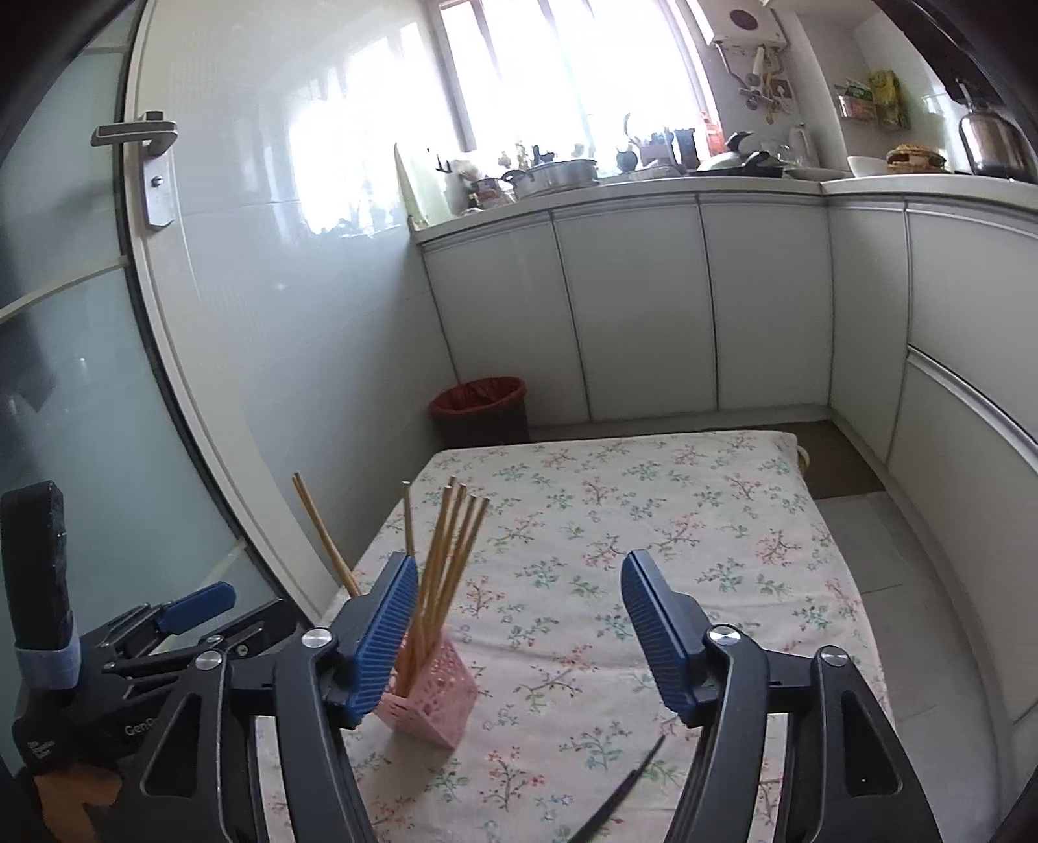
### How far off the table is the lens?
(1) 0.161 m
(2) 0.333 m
2

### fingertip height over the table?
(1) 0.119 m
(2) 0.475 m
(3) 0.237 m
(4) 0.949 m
3

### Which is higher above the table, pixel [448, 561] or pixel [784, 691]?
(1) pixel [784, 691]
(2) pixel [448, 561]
1

